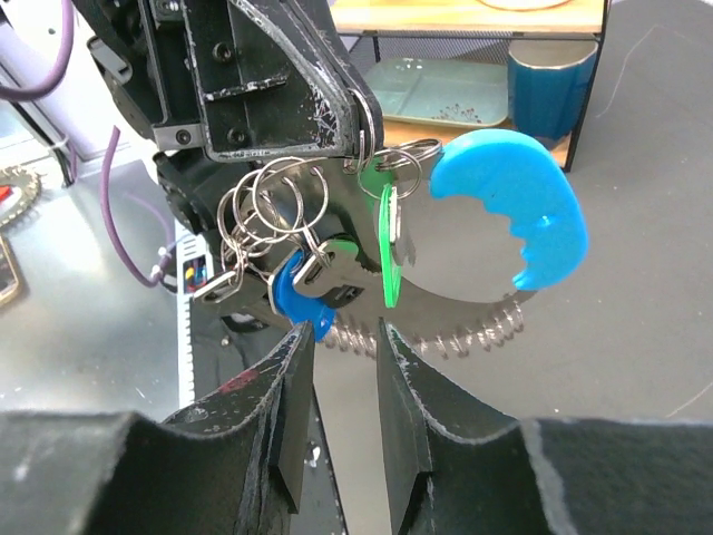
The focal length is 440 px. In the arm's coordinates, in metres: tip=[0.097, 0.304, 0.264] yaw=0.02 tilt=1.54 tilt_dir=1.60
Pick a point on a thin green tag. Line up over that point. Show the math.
Thin green tag: pixel (386, 252)
Spot straight below the gripper: (402, 489)
Gap right in the image ≈ 0.018 m (measured parallel to the ground, though from here the point appears left of the landing spot)
Gap up in the image ≈ 0.010 m
Image right, in the arm's axes = (cos(yaw), sin(yaw)) = (cos(0.02), sin(0.02)) = (1.000, 0.020)
Image up, in the arm's axes = (-sin(yaw), cos(yaw)) = (-0.020, 1.000)
Move = gap right × image right + gap up × image up = 0.018 × (1.000, 0.020) + 0.010 × (-0.020, 1.000) = (0.018, 0.010) m
New position = tip + move = (0.097, 0.304) + (0.018, 0.010) = (0.115, 0.314) m
Distance to move = √(0.018² + 0.010²) = 0.021 m
Lined up before the move (within 0.02 m)? 0.021 ≥ 0.02, so no
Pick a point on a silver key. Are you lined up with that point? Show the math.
Silver key: pixel (335, 273)
Spot straight below the gripper: (402, 489)
Gap right in the image ≈ -0.001 m
Gap up in the image ≈ 0.014 m
Image right, in the arm's axes = (cos(yaw), sin(yaw)) = (cos(0.02), sin(0.02)) = (1.000, 0.020)
Image up, in the arm's axes = (-sin(yaw), cos(yaw)) = (-0.020, 1.000)
Move = gap right × image right + gap up × image up = -0.001 × (1.000, 0.020) + 0.014 × (-0.020, 1.000) = (-0.001, 0.014) m
New position = tip + move = (0.097, 0.304) + (-0.001, 0.014) = (0.096, 0.318) m
Distance to move = √((-0.001)² + 0.014²) = 0.014 m
Lined up (within 0.02 m)? 0.014 < 0.02, so yes
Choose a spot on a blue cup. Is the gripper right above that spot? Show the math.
Blue cup: pixel (552, 84)
Spot straight below the gripper: (402, 489)
Gap right in the image ≈ 0.182 m
Gap up in the image ≈ 0.334 m
Image right, in the arm's axes = (cos(yaw), sin(yaw)) = (cos(0.02), sin(0.02)) = (1.000, 0.020)
Image up, in the arm's axes = (-sin(yaw), cos(yaw)) = (-0.020, 1.000)
Move = gap right × image right + gap up × image up = 0.182 × (1.000, 0.020) + 0.334 × (-0.020, 1.000) = (0.175, 0.338) m
New position = tip + move = (0.097, 0.304) + (0.175, 0.338) = (0.272, 0.642) m
Distance to move = √(0.175² + 0.338²) = 0.381 m
Lined up (within 0.02 m)? 0.381 ≥ 0.02, so no
